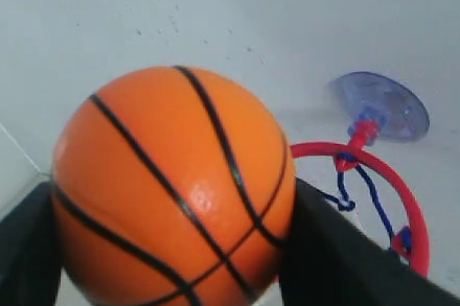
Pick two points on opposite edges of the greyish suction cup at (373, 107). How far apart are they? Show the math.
Physical span ≈ 3.7 cm
Edges: (342, 107), (424, 107)
Apparent span = 424 − 342 = 82 px
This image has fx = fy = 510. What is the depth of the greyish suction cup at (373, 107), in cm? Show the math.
Distance from the camera = focal length × physical span / apparent span = 510 × 3.7 / 82 = 23.0 cm
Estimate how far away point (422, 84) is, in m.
0.200
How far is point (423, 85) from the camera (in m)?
0.200
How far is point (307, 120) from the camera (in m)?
0.265
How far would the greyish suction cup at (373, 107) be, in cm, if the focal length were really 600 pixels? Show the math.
Distance from the camera = focal length × physical span / apparent span = 600 × 3.7 / 82 = 27.1 cm
